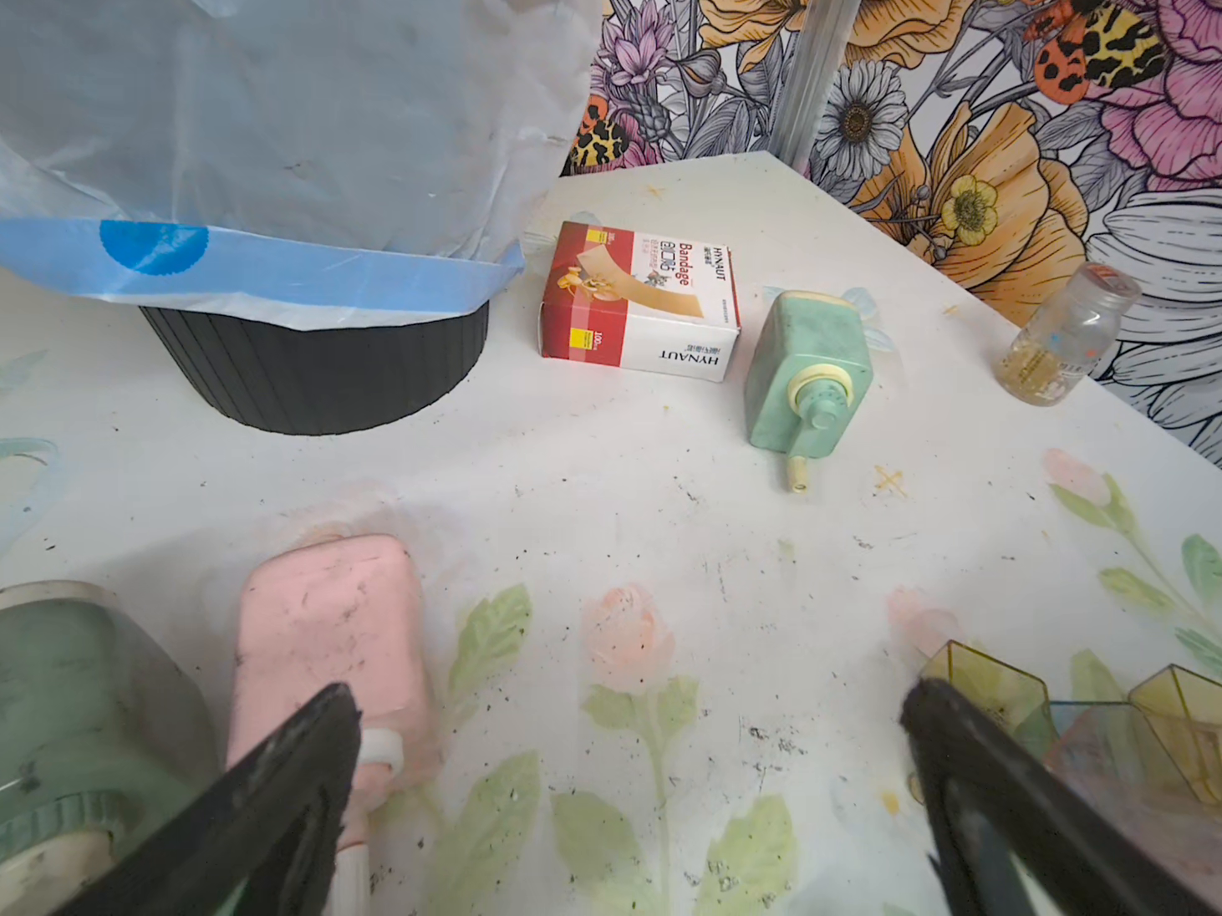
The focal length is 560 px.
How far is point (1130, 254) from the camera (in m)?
0.476
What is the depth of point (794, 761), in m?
0.244
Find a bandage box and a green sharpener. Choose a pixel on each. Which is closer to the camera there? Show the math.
Bandage box: at (639, 297), depth ≈ 38.6 cm
Green sharpener: at (812, 357), depth ≈ 31.1 cm
Depths: 31.1 < 38.6
Answer: green sharpener
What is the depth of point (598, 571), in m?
0.292
